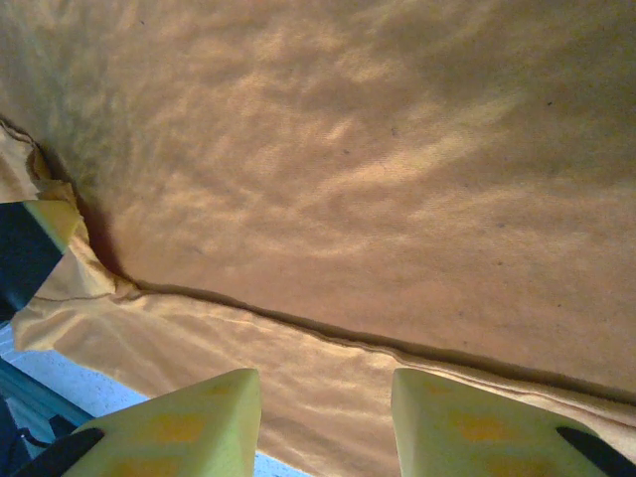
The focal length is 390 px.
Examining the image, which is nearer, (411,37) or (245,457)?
(245,457)

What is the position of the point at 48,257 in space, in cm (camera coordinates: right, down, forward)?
(-15.2, 0.9, 21.6)

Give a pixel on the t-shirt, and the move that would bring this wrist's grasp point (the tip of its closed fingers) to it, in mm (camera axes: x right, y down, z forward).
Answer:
[348, 149], offset (10, -72, 64)

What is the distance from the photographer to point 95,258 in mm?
287

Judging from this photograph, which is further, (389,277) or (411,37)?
(389,277)

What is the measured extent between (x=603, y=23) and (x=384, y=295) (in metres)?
0.117

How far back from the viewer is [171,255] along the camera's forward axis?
0.812 feet

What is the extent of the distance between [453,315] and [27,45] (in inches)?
12.25

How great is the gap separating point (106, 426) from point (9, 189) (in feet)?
1.180

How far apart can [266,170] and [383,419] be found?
137 millimetres

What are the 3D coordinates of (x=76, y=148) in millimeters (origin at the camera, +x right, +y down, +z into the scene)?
(-168, -65, 265)

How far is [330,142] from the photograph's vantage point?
16.0cm

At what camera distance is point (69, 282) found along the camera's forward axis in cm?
34.6

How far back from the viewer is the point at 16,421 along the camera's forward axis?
2.119 ft

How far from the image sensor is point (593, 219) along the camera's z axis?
0.120m

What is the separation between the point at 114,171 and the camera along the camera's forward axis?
249mm

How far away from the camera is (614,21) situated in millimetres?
103

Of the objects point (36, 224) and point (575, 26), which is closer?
point (575, 26)
